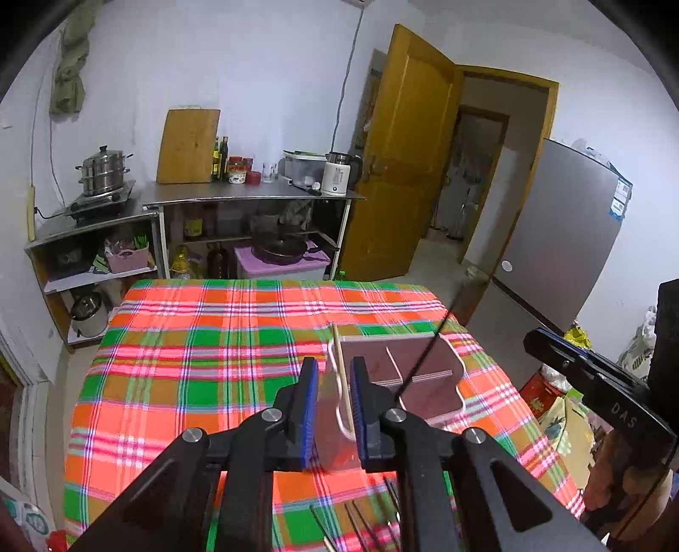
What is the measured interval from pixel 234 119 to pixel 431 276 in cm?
220.2

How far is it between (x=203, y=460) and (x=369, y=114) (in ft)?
5.931

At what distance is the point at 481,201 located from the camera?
2628 mm

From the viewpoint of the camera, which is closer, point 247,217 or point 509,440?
point 509,440

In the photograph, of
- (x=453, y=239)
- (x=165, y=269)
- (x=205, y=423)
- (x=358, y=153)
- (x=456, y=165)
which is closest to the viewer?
(x=205, y=423)

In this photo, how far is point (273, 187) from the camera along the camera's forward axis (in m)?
1.330

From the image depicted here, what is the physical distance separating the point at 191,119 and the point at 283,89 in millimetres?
593

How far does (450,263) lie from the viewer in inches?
115.41

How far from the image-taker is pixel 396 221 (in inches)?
74.36

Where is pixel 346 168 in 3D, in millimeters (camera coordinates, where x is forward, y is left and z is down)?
(1285, -51, -689)

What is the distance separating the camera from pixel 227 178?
132.1 cm

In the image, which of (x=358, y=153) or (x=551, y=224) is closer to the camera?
(x=551, y=224)

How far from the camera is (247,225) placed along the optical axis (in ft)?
4.963

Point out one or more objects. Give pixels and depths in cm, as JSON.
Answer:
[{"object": "wooden chopstick", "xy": [338, 353], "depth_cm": 23.9}, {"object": "pink divided utensil holder", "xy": [459, 370], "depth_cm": 26.8}, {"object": "plaid tablecloth", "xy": [204, 340], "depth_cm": 37.9}]

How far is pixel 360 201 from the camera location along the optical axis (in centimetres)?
159.4

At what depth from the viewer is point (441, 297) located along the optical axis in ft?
7.190

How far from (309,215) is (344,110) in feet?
2.702

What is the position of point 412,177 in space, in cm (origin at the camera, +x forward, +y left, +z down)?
(172.1, -56.0, -87.8)
